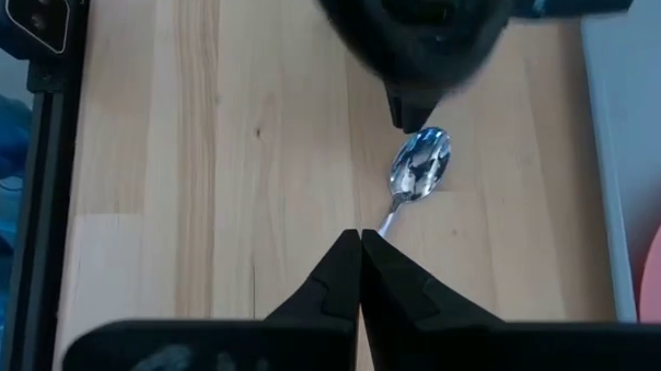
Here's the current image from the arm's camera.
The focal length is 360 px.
Input: Looking at this photo, what's the depth of the spot at <580, 340>?
Output: Approx. 0.035 m
Input: Looking at this photo, what's the depth of the spot at <77, 89>?
Output: Approx. 0.252 m
Input: Looking at this photo, what's the depth of the spot at <624, 287>?
Output: Approx. 0.231 m
Input: Looking at this photo, what's the depth of the spot at <274, 248>?
Output: Approx. 0.241 m
Input: Looking at this photo, what's the depth of the spot at <575, 142>?
Output: Approx. 0.271 m
